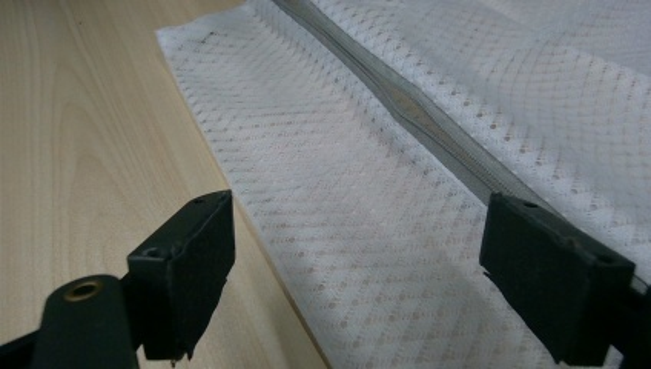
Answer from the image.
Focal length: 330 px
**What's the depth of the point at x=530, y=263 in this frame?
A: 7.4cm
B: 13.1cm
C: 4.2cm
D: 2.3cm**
A

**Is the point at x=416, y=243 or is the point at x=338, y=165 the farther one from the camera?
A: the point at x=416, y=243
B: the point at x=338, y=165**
B

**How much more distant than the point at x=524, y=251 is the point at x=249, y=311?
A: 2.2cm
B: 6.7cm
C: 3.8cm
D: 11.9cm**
C

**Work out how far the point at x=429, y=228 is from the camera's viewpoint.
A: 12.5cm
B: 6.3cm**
A

